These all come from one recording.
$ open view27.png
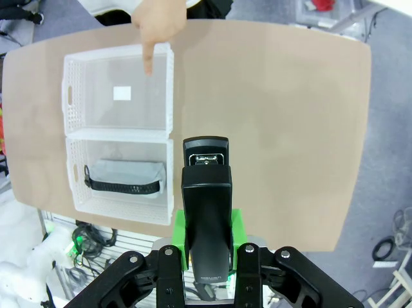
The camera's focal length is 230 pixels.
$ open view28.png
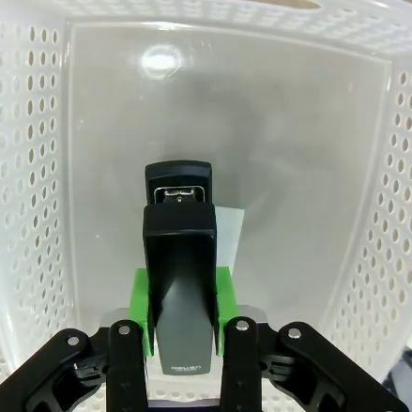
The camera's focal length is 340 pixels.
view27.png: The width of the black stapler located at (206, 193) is 24 mm.
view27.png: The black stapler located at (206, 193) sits 115 mm from the camera.
